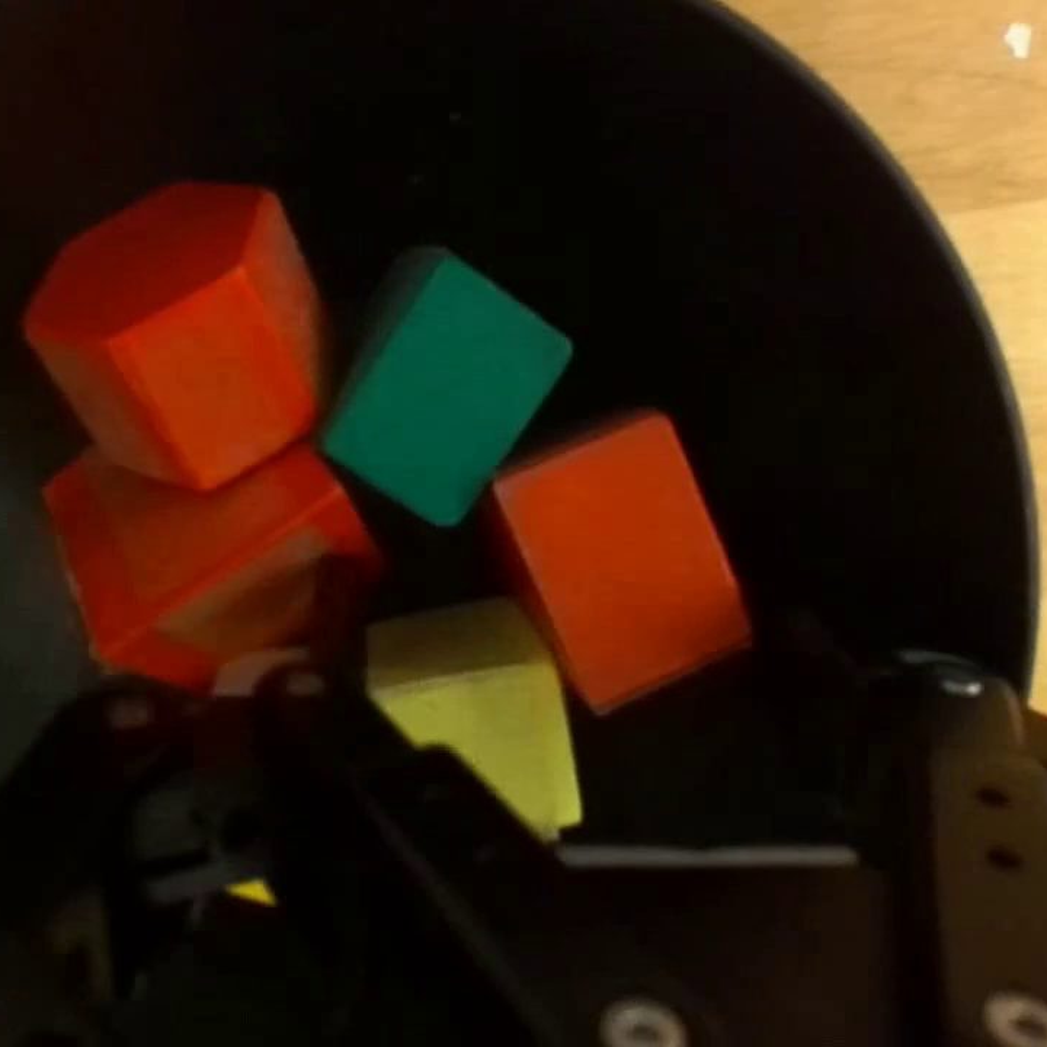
For the red block at (176,303), the width is 39 mm.
The 3D distance between the red block at (176,303) and the yellow-green block at (460,663) comes to 65 mm.
The yellow-green block at (460,663) appears at a camera distance of 156 mm.
